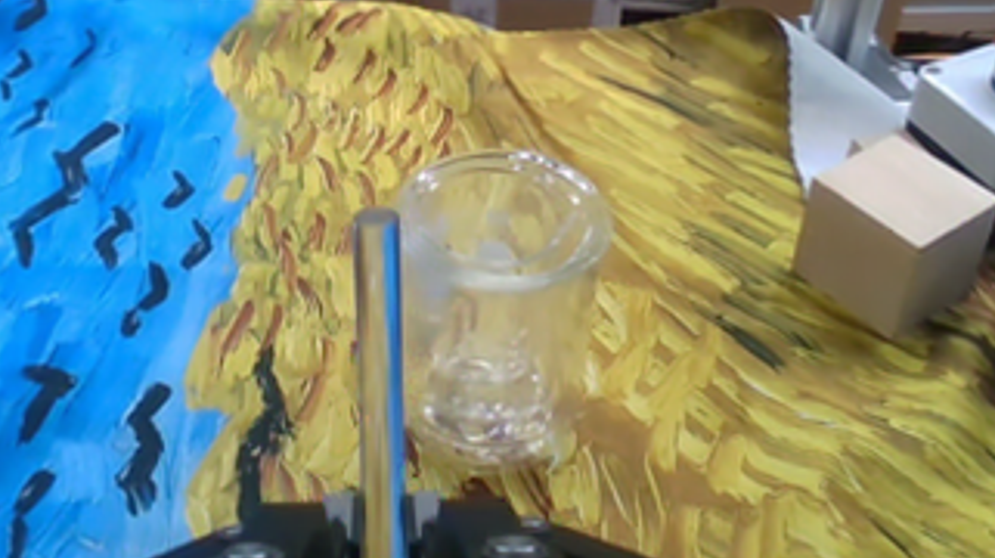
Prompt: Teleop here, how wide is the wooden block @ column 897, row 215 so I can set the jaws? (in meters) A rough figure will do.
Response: roughly 0.09 metres

